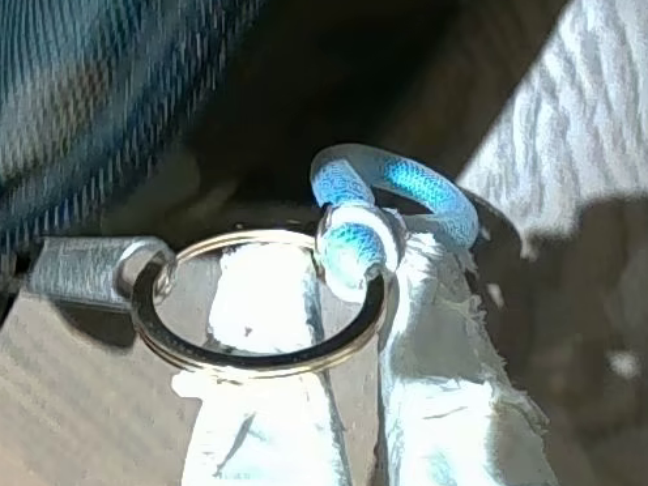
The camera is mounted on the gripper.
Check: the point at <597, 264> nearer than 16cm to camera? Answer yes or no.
No.

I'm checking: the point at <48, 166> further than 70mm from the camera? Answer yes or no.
Yes.

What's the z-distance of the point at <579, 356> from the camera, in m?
0.269m.

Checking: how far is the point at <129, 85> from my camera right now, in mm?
120mm.

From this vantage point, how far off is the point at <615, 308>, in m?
0.267m.

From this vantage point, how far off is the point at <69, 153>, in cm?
12.4cm.

